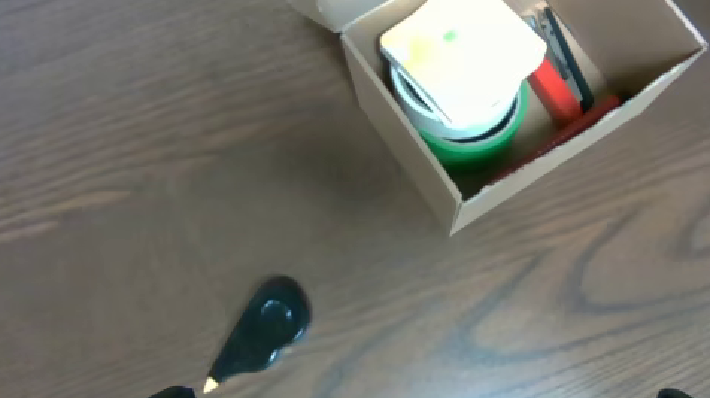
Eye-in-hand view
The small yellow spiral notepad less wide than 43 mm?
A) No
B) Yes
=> A
